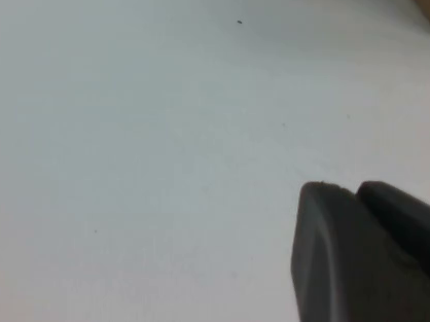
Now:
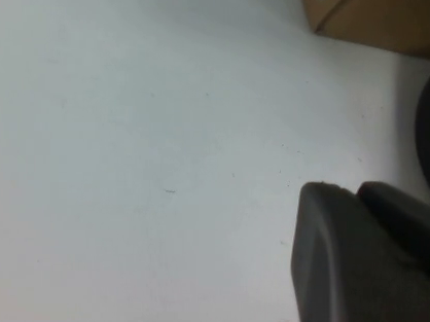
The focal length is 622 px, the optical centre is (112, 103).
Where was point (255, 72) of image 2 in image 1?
[395, 86]
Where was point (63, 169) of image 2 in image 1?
[199, 218]
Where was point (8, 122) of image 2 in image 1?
[123, 175]
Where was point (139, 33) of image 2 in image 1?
[248, 65]
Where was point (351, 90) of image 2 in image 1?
out of view
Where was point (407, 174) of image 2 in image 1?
out of view
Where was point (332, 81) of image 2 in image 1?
out of view
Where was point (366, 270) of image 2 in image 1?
on the gripper
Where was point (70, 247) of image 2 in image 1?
[232, 310]
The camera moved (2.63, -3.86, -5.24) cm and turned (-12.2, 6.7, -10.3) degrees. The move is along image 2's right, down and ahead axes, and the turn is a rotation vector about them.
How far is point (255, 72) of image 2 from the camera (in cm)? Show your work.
Match in image 1: (395, 86)
Lens distortion: small
With the camera's turn undone = (395, 86) rotated by (12.2, -6.7, 10.3) degrees = (326, -1)
Disparity in y = -1 - 72 = -73 px
Pixels from centre = -1 - 103 = -104 px
Depth = (focal length * move down - pixels from centre * move ahead) / disparity = (622 * (-3.86) - (-104) * (-5.24)) / (-73) = (-2400.92 - 544.96) / (-73) = -2945.88 / (-73) = 40.4 cm
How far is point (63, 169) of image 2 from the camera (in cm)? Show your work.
Match in image 1: (199, 218)
Lens distortion: small
With the camera's turn undone = (199, 218) rotated by (12.2, -6.7, 10.3) degrees = (115, 91)
Disparity in y = 91 - 169 = -78 px
Pixels from centre = 91 - 103 = -12 px
Depth = (focal length * move down - pixels from centre * move ahead) / disparity = (622 * (-3.86) - (-12) * (-5.24)) / (-78) = (-2400.92 - 62.88) / (-78) = -2463.8 / (-78) = 31.6 cm
